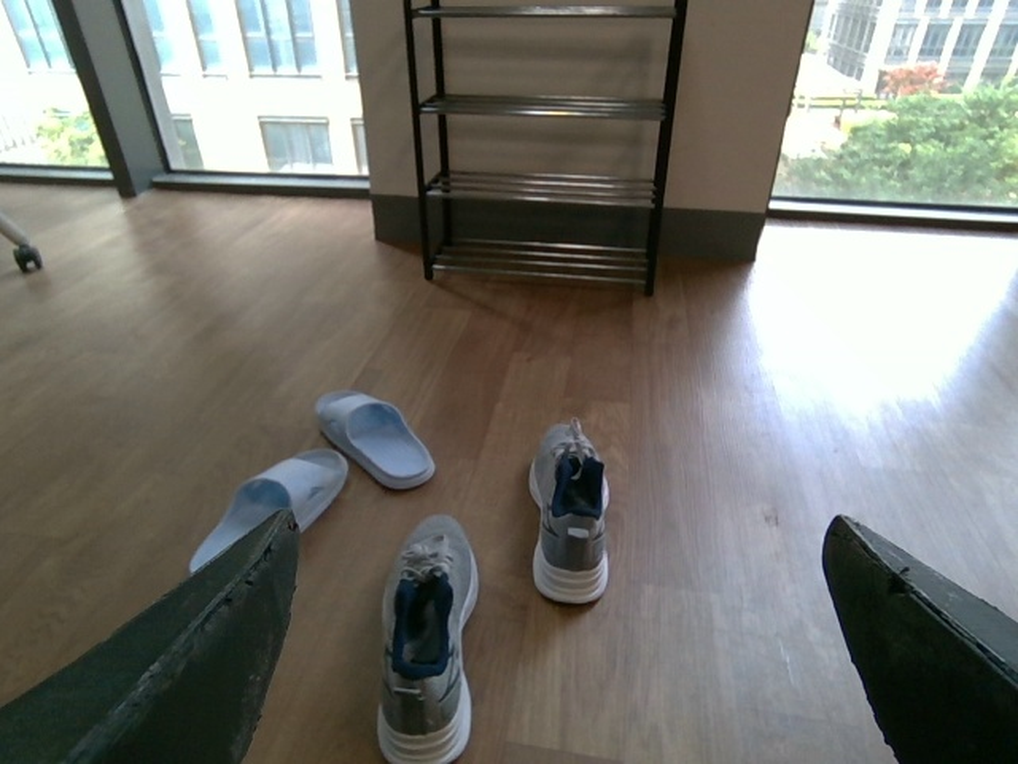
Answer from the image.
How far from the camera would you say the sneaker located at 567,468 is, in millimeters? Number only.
677
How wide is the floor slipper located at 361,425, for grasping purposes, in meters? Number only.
0.095
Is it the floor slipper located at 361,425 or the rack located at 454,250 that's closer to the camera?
floor slipper
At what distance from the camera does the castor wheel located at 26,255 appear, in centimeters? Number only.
157.1
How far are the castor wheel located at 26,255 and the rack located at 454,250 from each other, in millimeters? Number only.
1071
